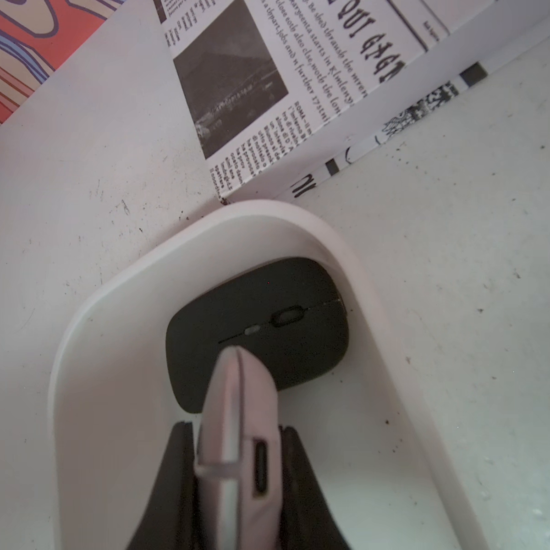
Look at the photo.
Between the white mouse near (237,466) and the white storage box near (115,411), which object is the closer one to the gripper's fingertips?
Answer: The white mouse
If you use the white storage box near (115,411) as a reference, is the black mouse near (277,312) on the left or the right in the photo?
Answer: Right
With the black mouse near (277,312) as the destination, does the white mouse near (237,466) travel closer to the camera or farther from the camera?
Answer: Farther
